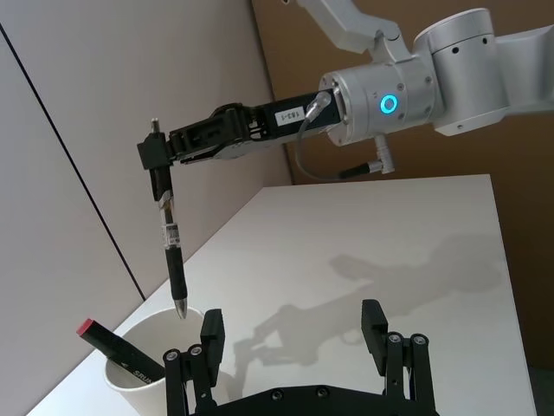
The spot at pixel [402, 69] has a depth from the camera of 25 cm.
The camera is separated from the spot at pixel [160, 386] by 25 cm.
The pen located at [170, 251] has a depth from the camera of 24 cm.
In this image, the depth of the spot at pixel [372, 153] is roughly 82 cm.
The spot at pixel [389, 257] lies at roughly 51 cm from the camera.
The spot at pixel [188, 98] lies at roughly 64 cm from the camera.
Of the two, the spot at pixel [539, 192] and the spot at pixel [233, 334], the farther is the spot at pixel [539, 192].
